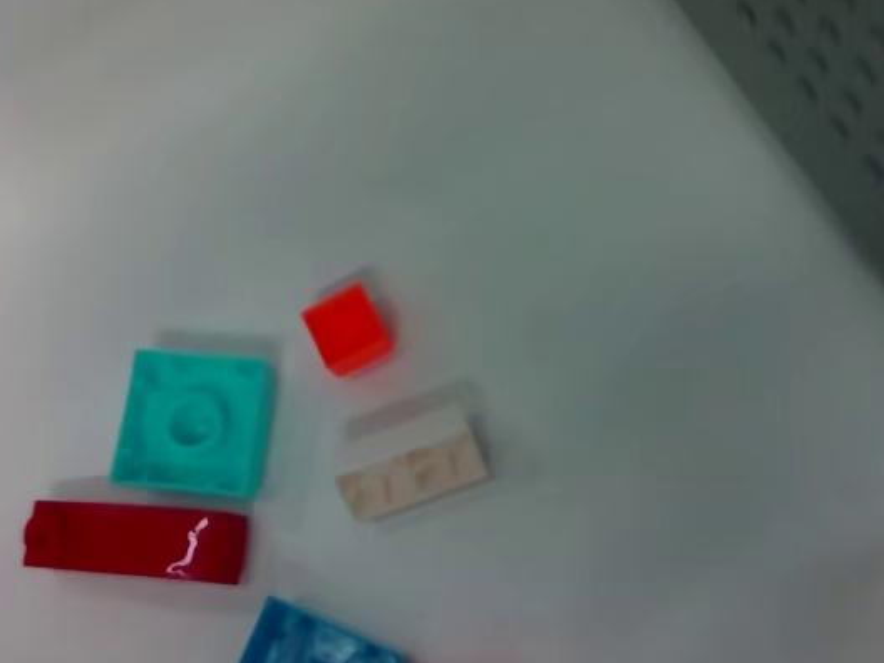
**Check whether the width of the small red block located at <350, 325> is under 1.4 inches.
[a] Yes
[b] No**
a

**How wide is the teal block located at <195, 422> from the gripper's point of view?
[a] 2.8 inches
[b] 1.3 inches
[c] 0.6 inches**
b

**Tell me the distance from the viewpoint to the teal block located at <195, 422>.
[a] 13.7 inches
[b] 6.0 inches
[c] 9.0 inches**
c

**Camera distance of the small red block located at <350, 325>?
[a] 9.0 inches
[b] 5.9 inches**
a

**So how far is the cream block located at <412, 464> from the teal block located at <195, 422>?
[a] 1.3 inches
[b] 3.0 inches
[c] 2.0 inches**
c

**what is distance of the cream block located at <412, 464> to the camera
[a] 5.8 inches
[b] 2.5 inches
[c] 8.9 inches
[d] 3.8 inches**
c

